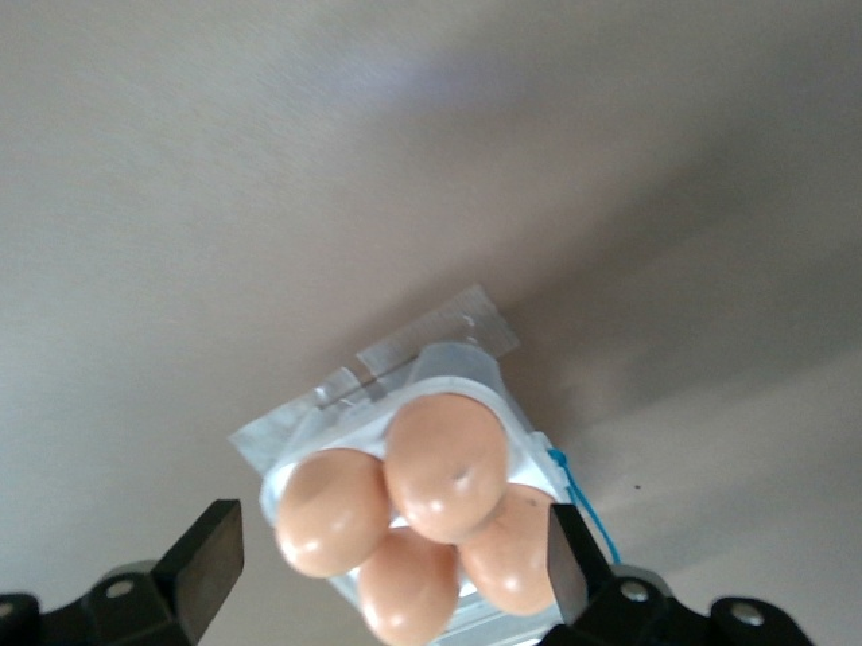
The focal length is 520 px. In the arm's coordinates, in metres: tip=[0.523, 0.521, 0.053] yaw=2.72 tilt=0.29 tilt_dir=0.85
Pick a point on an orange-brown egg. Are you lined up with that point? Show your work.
Orange-brown egg: at (333, 508)
Going straight down, the gripper lands at: (399, 514)
Error right in the image ≈ -0.023 m
Error up in the image ≈ -0.003 m
Image right, in the arm's axes = (cos(yaw), sin(yaw)) = (cos(2.72), sin(2.72)) = (-0.912, 0.409)
Image up, in the arm's axes = (-sin(yaw), cos(yaw)) = (-0.409, -0.912)
Move = error right * image right + error up * image up = -0.023 * (-0.912, 0.409) + (-0.003) * (-0.409, -0.912) = (0.022, -0.007) m
New position = tip + move = (0.523, 0.521) + (0.022, -0.007) = (0.545, 0.514) m
Length of the move = sqrt(0.022^2 + (-0.007)^2) = 0.023 m
Lined up (within 0.02 m)? 0.023 >= 0.02, so no
